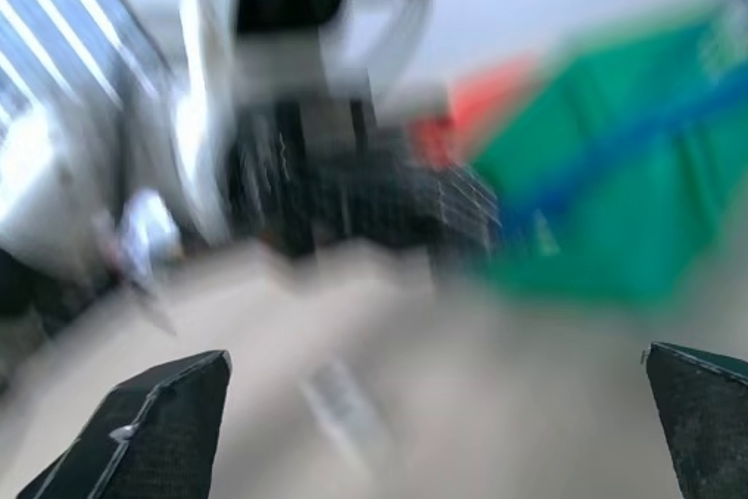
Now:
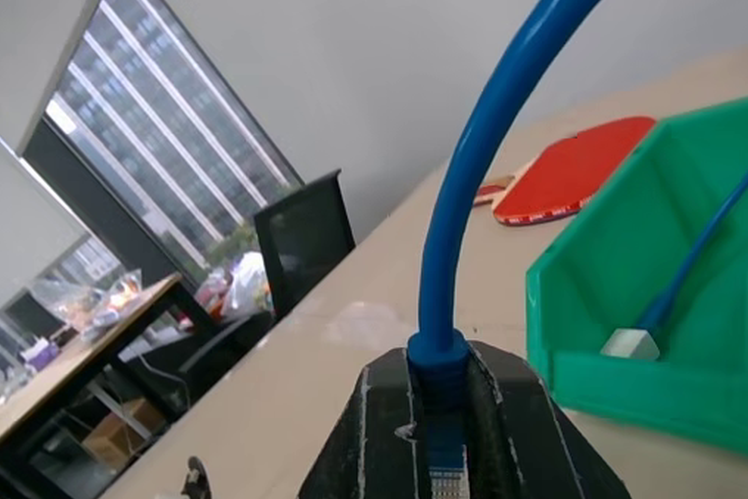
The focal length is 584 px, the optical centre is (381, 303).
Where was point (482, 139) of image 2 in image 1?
moved
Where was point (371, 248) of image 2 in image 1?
hidden
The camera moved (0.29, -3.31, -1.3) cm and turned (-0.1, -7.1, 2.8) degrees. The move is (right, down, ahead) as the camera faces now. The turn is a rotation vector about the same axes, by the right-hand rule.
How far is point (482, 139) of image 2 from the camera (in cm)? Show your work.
Match in image 1: it moved, so can't triangulate
Depth by eye ≈ 7.1 cm
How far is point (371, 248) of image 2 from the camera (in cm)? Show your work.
Match in image 1: hidden, so can't triangulate
Depth by eye ≈ 78.5 cm
